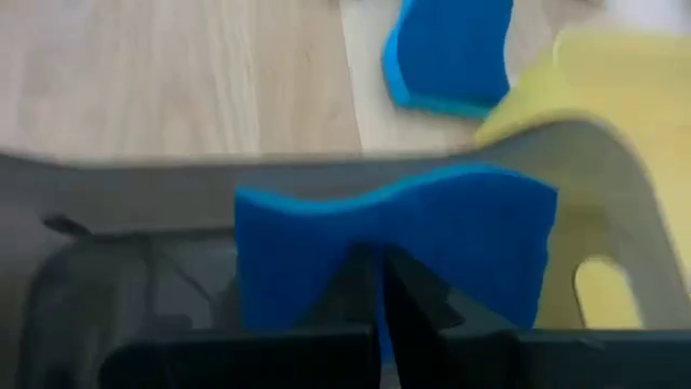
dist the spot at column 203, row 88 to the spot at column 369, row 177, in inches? Approximately 3.4 inches.
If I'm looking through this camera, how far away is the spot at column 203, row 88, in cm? That's 16.1 centimeters.
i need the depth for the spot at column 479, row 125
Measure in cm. The depth is 18.3 centimeters.
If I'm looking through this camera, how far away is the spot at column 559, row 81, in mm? About 123 millimeters.
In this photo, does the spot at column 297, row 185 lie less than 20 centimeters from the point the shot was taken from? yes
